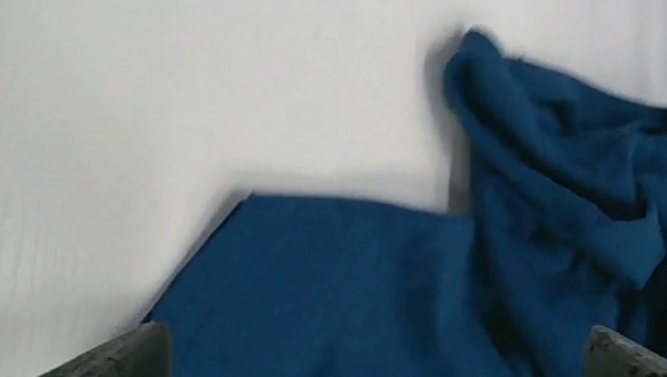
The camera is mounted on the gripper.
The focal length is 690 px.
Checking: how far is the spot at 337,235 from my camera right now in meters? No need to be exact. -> 0.29
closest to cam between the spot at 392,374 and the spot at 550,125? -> spot at 392,374
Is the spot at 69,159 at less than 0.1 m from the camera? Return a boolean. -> False
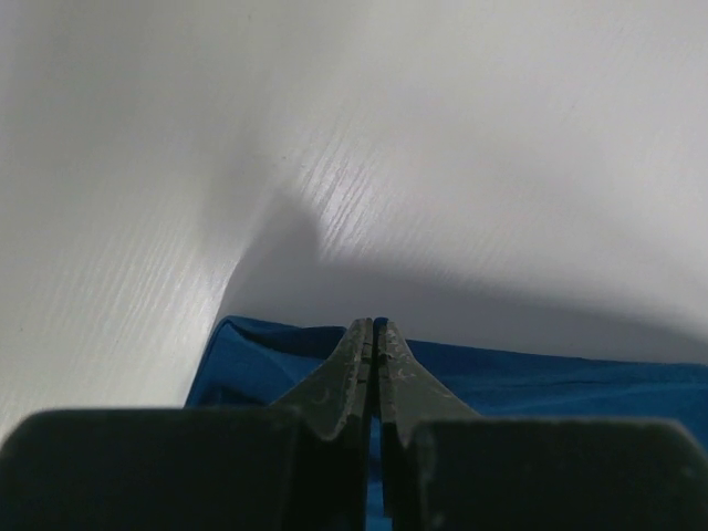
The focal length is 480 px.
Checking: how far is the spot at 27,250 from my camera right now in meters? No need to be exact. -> 0.19
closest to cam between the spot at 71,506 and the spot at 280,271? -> spot at 71,506
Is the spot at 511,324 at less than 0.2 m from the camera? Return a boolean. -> False
